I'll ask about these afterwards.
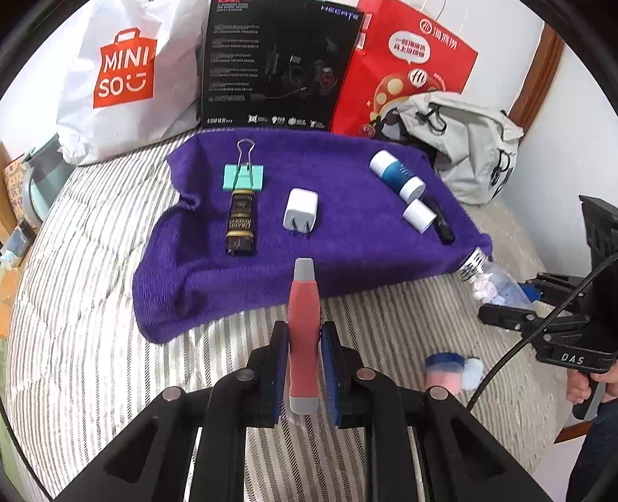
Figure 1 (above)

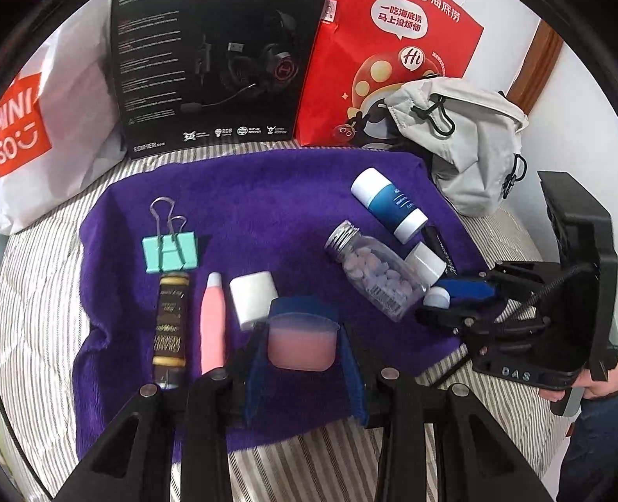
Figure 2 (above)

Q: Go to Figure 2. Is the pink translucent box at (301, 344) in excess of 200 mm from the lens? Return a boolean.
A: False
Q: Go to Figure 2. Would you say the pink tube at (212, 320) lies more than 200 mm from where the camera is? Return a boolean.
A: False
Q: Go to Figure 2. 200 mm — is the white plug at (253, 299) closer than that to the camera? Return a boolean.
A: True
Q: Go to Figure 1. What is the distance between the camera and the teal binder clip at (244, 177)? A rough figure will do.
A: About 239 mm.
